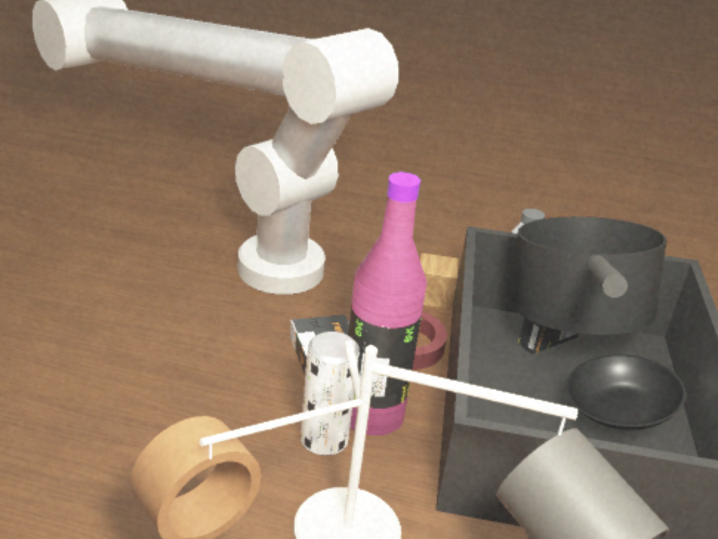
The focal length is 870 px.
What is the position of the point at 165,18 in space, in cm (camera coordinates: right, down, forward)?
(-25.1, -32.4, 111.1)

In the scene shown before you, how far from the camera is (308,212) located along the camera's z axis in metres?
1.18

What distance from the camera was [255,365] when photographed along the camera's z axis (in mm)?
1059

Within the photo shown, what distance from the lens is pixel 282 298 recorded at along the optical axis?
118.9 cm

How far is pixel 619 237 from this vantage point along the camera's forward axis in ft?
3.64

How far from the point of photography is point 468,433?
0.83 m

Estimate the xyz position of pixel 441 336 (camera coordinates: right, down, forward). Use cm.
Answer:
(10.5, 8.6, 110.8)

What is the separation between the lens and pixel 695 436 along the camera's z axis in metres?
1.02

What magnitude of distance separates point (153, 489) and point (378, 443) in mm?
352

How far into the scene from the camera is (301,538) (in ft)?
2.69

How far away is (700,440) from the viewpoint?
39.18 inches

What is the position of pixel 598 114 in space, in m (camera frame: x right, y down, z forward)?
(0.522, -0.337, 1.917)

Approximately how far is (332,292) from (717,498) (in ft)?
1.87

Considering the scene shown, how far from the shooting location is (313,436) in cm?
92.3
